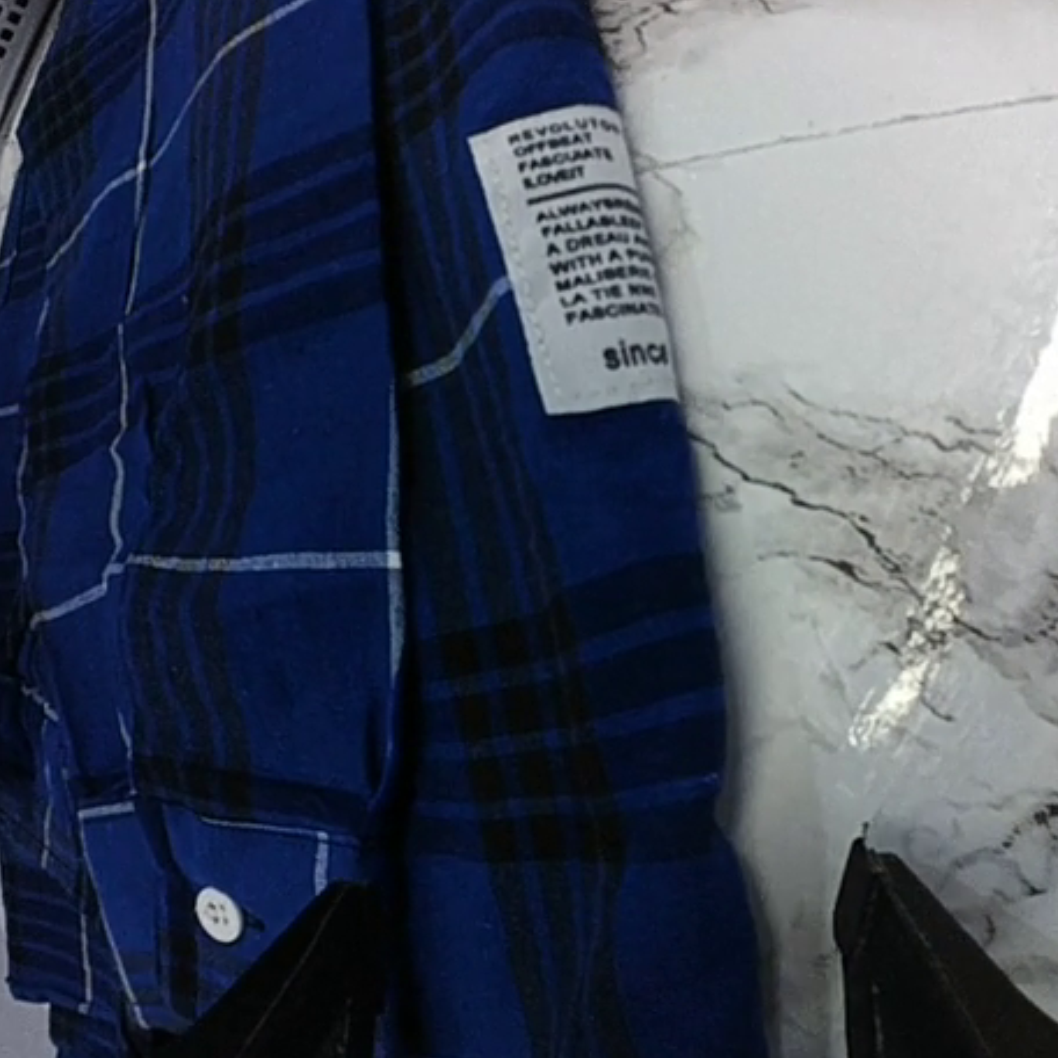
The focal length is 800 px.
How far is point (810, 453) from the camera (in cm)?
10.7
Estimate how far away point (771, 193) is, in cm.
11.1
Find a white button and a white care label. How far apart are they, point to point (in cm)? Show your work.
White button: pixel (219, 917), depth ≈ 13.9 cm
White care label: pixel (560, 182), depth ≈ 11.5 cm
Offset across the image ≈ 15.1 cm
Depth offset = 13.9 − 11.5 = 2.4 cm
Distance = √(offset across the image² + depth offset²) = √(15.1² + 2.4²) = 15.3 cm
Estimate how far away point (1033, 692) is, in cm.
8.9
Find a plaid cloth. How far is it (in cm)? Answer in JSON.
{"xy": [332, 611], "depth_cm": 13.0}
